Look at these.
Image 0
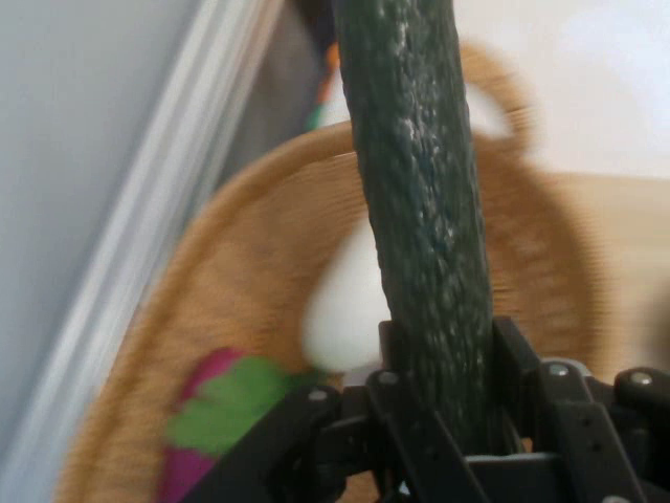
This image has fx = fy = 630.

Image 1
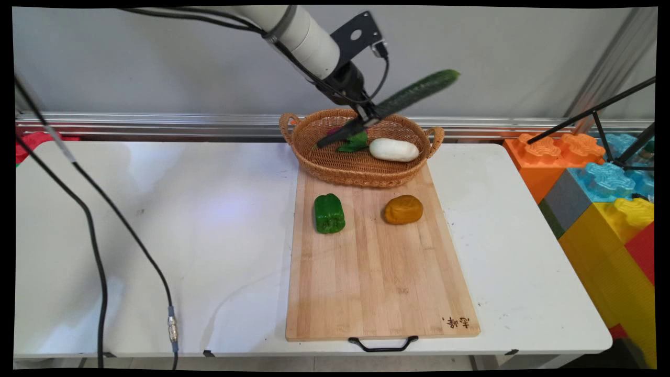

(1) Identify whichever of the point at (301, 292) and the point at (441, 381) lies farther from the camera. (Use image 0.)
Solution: Comparing the point at (301, 292) with the point at (441, 381), the object at greater depth is the point at (301, 292).
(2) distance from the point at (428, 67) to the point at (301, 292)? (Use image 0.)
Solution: Going straight from the point at (428, 67) to the point at (301, 292) covers 30.5 centimetres.
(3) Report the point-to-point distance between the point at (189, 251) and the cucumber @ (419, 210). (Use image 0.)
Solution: The straight-line distance between the point at (189, 251) and the cucumber @ (419, 210) is 27.2 centimetres.
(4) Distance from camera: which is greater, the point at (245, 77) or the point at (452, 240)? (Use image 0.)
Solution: Of the point at (245, 77) and the point at (452, 240), the one sitting further away is the point at (245, 77).
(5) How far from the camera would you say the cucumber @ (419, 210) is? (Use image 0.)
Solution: In camera coordinates, the cucumber @ (419, 210) has a depth of 15.0 centimetres.
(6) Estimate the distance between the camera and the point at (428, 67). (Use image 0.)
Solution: Relative to the camera, the point at (428, 67) sits at a depth of 14.8 centimetres.
